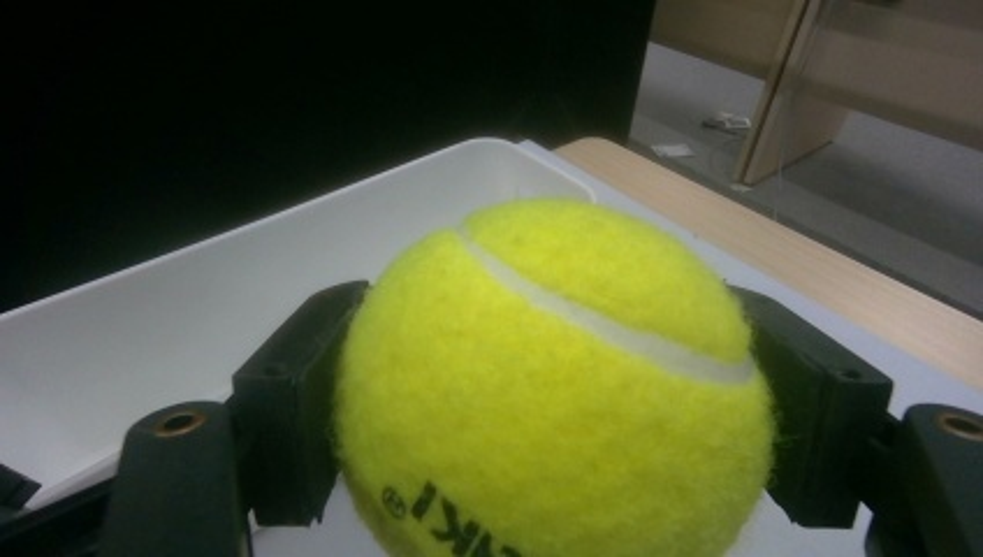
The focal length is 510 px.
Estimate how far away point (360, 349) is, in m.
0.074
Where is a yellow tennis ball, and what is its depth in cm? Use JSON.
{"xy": [555, 416], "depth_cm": 6.1}
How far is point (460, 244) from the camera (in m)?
0.073
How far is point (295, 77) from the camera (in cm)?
108.6
